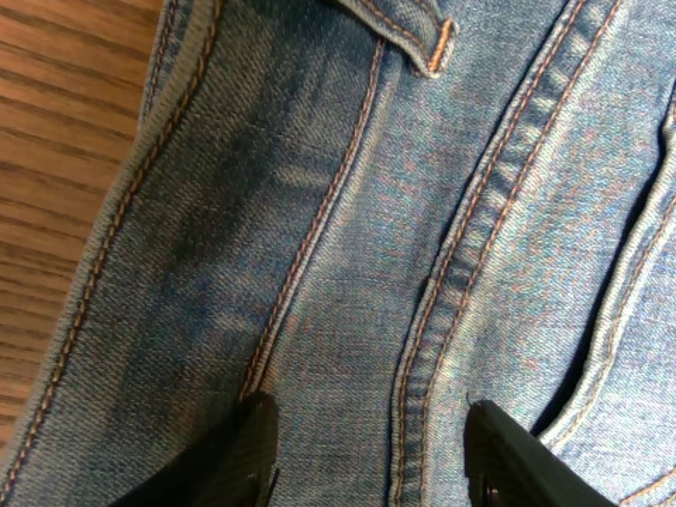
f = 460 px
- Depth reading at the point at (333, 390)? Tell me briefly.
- Approximately 118 millimeters.
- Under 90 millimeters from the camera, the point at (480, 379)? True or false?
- False.
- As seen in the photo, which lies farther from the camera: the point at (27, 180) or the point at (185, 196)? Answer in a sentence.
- The more distant is the point at (27, 180).
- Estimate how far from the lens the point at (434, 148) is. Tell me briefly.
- Estimated at 109 millimeters.
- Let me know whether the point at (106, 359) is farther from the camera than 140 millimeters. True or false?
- False.
